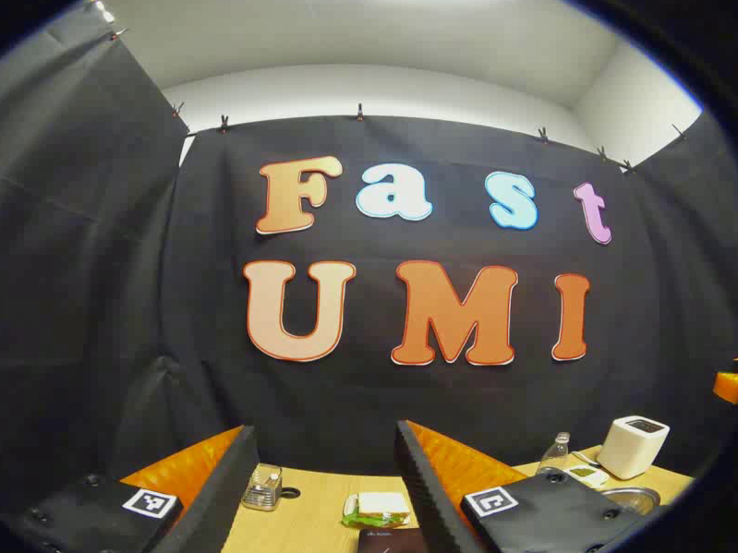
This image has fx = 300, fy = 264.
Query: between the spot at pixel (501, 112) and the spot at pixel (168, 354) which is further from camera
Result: the spot at pixel (501, 112)
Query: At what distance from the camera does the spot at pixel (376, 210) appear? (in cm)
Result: roughly 94.0 cm
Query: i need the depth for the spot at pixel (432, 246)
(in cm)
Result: roughly 89.2 cm
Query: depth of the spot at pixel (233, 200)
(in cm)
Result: roughly 96.1 cm
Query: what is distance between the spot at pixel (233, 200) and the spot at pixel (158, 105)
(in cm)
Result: roughly 56.5 cm
